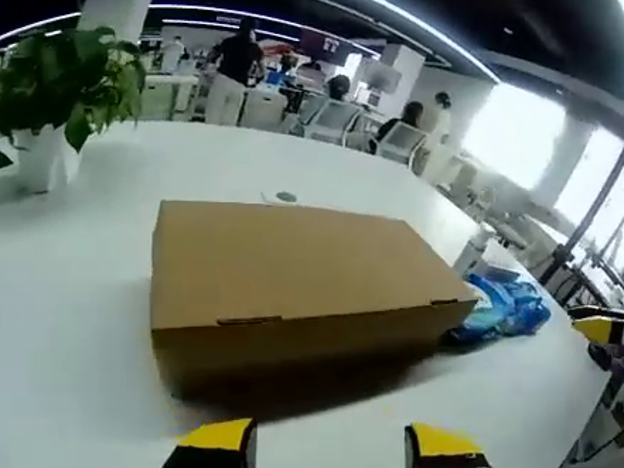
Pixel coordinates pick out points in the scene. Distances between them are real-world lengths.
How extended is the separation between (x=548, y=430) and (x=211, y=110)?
2.91 meters

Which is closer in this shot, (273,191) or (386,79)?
(273,191)

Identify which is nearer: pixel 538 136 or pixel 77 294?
pixel 77 294

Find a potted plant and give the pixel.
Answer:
(58, 95)

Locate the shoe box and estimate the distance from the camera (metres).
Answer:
(290, 286), 0.207 metres

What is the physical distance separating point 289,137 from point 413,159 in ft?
8.80

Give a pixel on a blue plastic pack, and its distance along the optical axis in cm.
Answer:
(503, 304), 38.5 cm

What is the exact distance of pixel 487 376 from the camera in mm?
300

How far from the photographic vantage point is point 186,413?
0.18 metres

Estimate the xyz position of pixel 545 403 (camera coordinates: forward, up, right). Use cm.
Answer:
(27.6, -22.7, 33.6)

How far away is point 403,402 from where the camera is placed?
0.802ft

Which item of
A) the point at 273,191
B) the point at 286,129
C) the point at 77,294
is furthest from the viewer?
the point at 286,129

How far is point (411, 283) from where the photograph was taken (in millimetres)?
256

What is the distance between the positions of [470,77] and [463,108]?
0.65m

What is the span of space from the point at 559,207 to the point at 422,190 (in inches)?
143.96

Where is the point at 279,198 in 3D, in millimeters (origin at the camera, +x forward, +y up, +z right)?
(556, 67, -61)

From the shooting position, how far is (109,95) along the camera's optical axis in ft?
1.24

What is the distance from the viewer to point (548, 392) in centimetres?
29.6

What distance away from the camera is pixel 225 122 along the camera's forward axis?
257.3 cm

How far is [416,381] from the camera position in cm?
27.2
